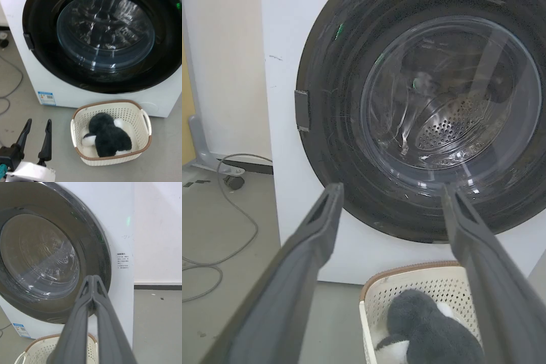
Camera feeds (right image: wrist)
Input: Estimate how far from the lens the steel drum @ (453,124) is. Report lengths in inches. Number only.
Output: 17.9
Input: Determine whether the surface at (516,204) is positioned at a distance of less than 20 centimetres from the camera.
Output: no
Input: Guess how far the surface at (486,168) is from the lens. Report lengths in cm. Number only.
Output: 46.7
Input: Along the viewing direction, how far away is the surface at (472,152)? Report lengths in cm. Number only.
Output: 47.2
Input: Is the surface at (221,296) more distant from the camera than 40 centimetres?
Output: yes
